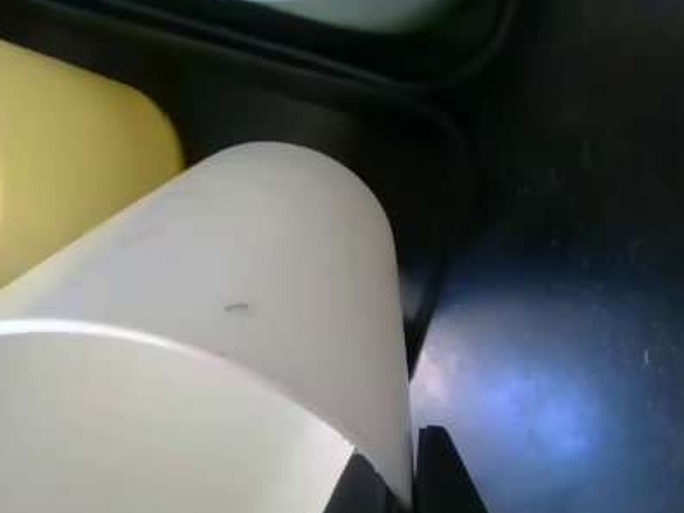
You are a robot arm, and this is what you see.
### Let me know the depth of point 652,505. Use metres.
0.163

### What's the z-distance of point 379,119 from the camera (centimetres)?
17.1

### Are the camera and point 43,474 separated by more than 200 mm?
no

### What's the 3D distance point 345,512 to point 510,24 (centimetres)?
13.4

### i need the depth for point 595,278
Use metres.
0.157

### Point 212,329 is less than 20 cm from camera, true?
yes

